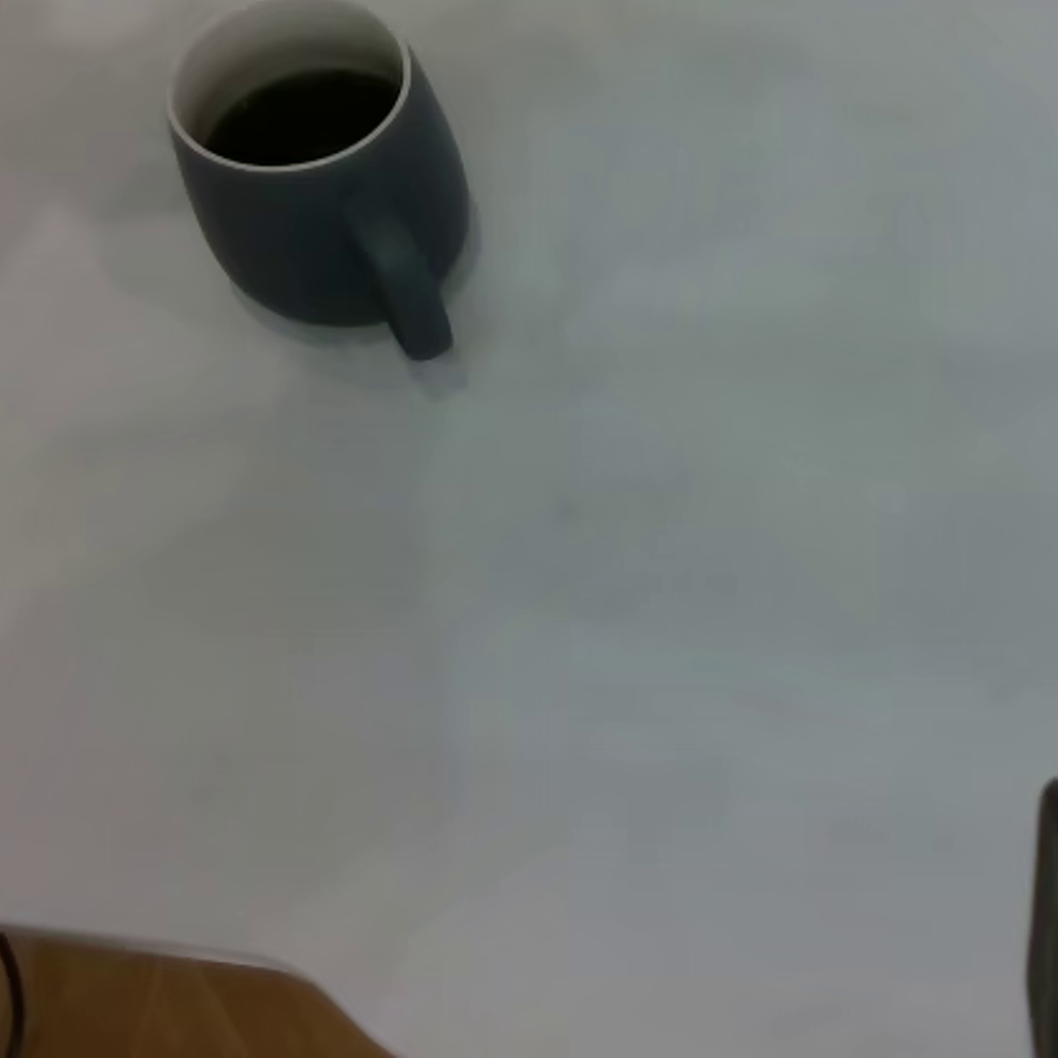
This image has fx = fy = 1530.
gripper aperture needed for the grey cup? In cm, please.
That'd be about 9.4 cm.

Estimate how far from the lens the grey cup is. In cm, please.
It's 49.3 cm away.

